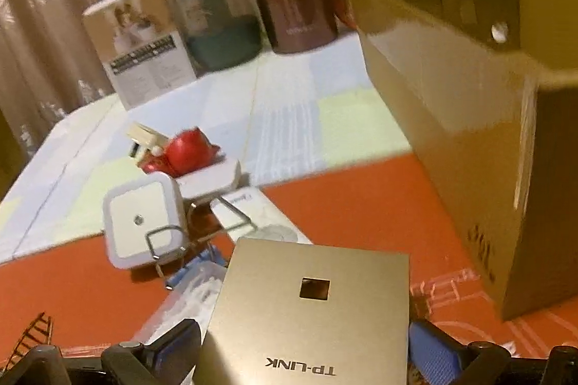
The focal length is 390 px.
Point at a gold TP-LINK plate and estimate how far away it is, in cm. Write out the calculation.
Pixel: (311, 329)
Endpoints: (209, 324), (408, 345)
Span in pixels = sqrt((408 - 209)**2 + (345 - 324)**2) = 200 px
True span ~ 7.2 cm
Depth = focal length * true span / span in pixels = 390 * 7.2 / 200 = 14.0 cm
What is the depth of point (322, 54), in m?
0.512
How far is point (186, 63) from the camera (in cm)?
54.5
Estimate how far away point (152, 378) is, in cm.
7.7
